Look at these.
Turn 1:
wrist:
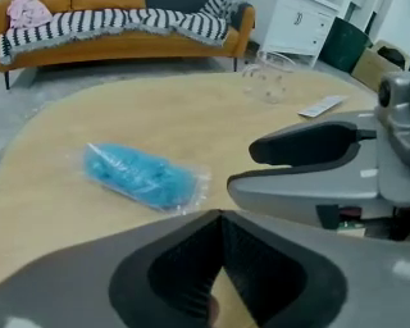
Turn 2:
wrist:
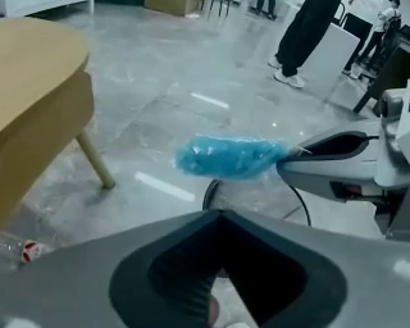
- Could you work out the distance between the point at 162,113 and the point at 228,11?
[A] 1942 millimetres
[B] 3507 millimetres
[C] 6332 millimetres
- [B] 3507 millimetres
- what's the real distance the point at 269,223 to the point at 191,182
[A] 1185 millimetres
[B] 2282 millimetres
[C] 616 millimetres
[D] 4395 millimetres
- [C] 616 millimetres
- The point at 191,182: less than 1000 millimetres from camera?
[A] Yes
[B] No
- [A] Yes
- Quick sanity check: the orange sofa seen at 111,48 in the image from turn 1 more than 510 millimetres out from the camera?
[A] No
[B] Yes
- [B] Yes
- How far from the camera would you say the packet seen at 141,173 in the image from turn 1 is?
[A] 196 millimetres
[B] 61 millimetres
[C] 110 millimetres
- [A] 196 millimetres
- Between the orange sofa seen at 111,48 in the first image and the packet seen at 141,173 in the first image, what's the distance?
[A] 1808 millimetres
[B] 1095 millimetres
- [B] 1095 millimetres
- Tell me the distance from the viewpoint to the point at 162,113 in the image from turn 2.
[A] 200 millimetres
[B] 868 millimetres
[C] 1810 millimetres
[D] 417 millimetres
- [B] 868 millimetres
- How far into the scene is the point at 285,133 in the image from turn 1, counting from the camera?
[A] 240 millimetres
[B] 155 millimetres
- [B] 155 millimetres
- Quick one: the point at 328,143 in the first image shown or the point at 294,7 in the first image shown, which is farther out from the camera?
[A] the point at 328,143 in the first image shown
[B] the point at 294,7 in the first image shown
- [B] the point at 294,7 in the first image shown
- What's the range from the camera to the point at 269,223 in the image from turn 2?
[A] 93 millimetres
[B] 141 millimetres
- [A] 93 millimetres
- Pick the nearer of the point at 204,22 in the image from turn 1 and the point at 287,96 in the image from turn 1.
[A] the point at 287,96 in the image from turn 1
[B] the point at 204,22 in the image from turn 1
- [A] the point at 287,96 in the image from turn 1
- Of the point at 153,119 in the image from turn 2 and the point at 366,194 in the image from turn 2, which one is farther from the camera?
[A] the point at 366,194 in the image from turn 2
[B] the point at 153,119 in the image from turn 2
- [B] the point at 153,119 in the image from turn 2
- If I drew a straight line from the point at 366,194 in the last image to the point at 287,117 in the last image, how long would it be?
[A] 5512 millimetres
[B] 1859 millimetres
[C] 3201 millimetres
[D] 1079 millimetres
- [D] 1079 millimetres
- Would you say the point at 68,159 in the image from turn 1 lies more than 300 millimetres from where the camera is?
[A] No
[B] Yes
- [A] No
